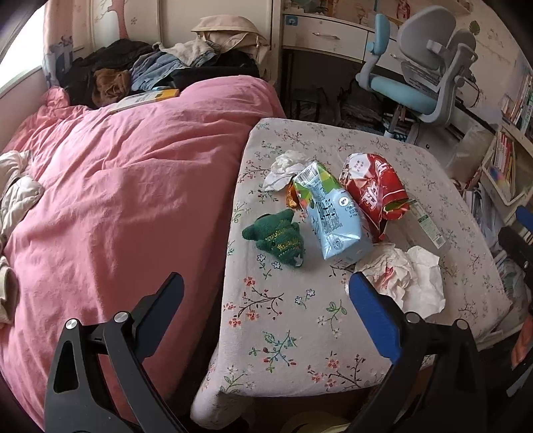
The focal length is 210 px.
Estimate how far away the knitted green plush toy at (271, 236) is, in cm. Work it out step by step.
Real size ≈ 5.3 cm
Opposite edges: (266, 214), (278, 261)
Apparent size = √((278 − 266)² + (261 − 214)²) = 49 px
Depth = focal length × real size / apparent size = 210 × 5.3 / 49 = 22.7 cm
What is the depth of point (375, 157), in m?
0.22
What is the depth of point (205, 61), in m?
0.59
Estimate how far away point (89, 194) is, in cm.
20.4
